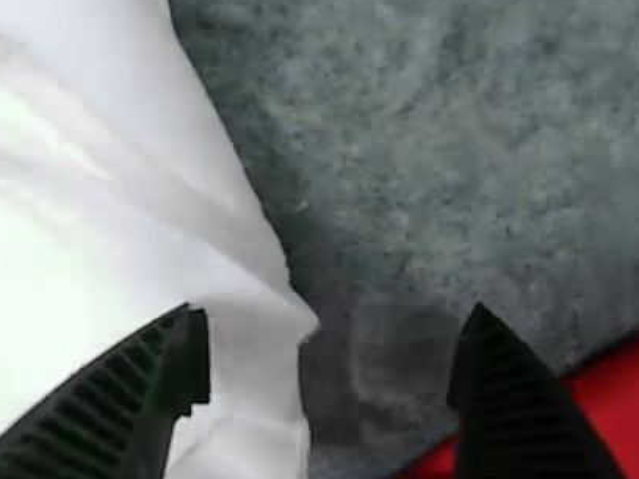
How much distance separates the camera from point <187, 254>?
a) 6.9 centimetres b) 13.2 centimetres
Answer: b)
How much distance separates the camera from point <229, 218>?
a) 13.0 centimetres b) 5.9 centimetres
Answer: a)
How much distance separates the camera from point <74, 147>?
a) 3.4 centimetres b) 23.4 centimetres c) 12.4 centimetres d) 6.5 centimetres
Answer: c)
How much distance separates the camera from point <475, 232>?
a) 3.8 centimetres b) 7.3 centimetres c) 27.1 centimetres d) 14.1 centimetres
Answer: d)
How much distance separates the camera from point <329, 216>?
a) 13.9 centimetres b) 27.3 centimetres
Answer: a)
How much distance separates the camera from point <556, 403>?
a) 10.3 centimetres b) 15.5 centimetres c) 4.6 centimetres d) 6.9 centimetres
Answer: a)
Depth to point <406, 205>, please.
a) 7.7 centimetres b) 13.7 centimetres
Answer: b)
